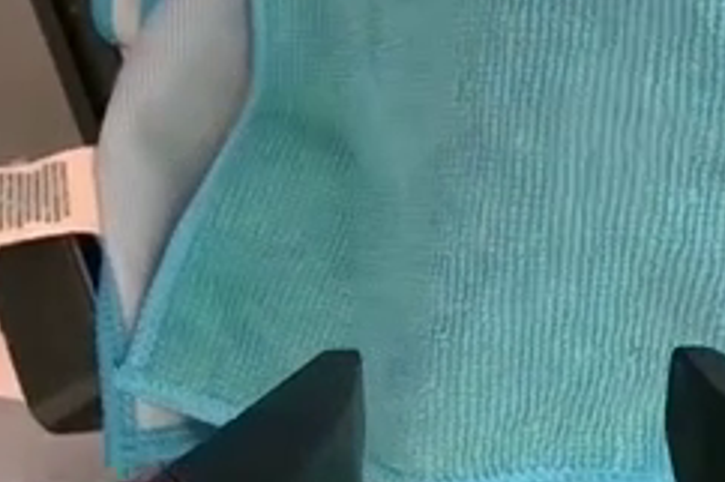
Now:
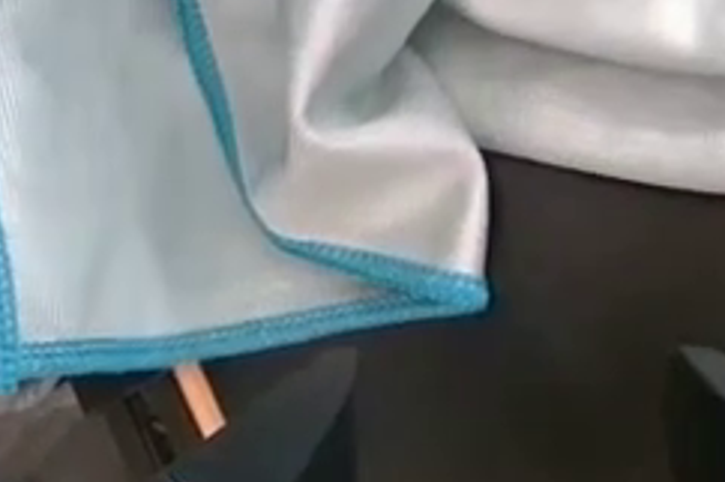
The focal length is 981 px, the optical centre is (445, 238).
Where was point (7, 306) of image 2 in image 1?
[130, 395]
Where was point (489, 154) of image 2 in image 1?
hidden
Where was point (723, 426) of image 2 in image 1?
on the gripper
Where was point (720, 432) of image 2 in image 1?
on the gripper
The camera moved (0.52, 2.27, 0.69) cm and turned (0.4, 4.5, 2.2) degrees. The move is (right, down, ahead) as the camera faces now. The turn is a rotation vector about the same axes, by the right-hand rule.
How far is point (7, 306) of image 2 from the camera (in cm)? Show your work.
Match in image 1: (130, 395)
Lens distortion: small
Corrected for the turn = (130, 395) rotated by (-0.4, -4.5, -2.2) degrees = (49, 421)
Parallax in y = 421 - 306 = 115 px
Pixels from centre = 421 - 238 = 183 px
Depth = (focal length * move down - pixels from centre * move ahead) / parallax = (981 * 2.27 - 183 * 0.69) / 115 = (2226.87 - 126.27) / 115 = 2100.6 / 115 = 18.3 cm
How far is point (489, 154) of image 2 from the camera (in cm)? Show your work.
Match in image 1: hidden, so can't triangulate
Depth ≈ 22.1 cm
